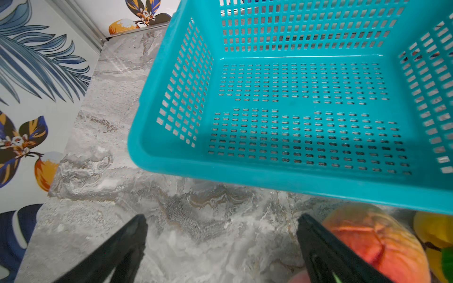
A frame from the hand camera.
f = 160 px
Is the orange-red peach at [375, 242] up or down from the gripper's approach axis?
Down.
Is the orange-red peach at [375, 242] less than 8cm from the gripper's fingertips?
No.
